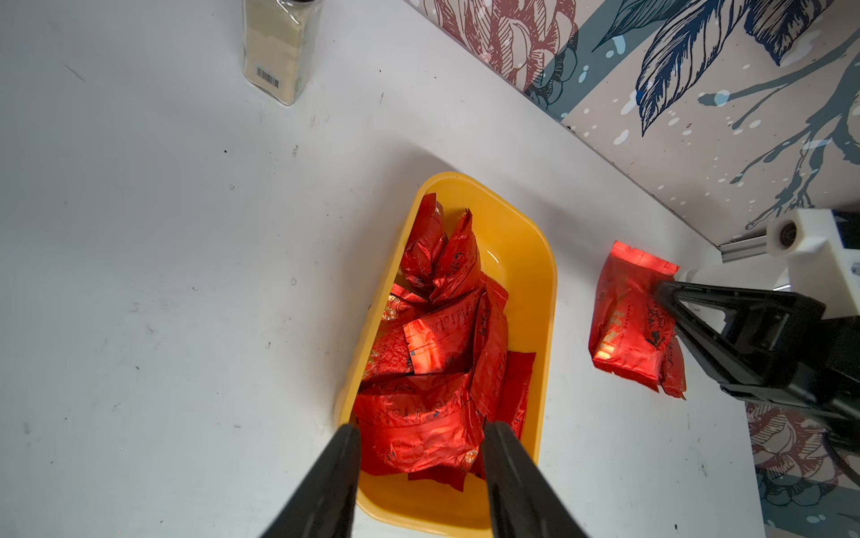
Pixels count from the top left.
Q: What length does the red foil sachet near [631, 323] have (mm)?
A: 95mm.
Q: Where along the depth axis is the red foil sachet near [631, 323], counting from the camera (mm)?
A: 224mm.
